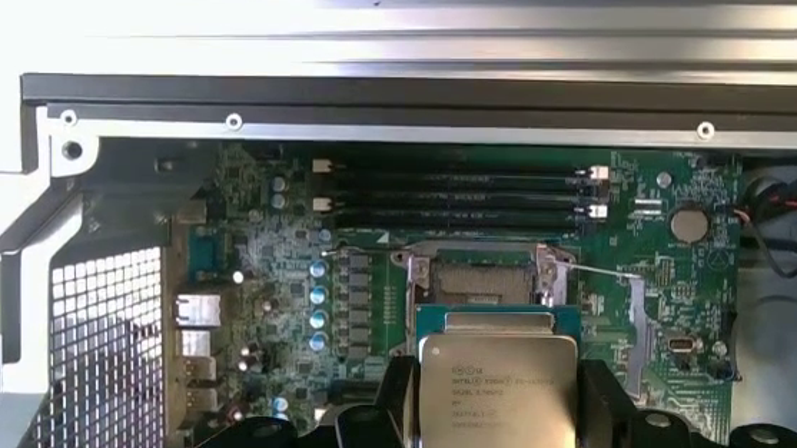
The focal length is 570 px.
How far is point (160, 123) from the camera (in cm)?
16.7
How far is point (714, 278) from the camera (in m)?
0.317
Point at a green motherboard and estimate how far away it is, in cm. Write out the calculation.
Pixel: (318, 226)
Edges: (191, 283), (734, 296)
Size in pixels = √((734 - 191)² + (296 - 283)²) = 543 px
Physical size ≈ 30.6 cm
Distance = focal length · physical size / size in pixels = 570 · 30.6 / 543 = 32.1 cm
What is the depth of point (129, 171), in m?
0.204
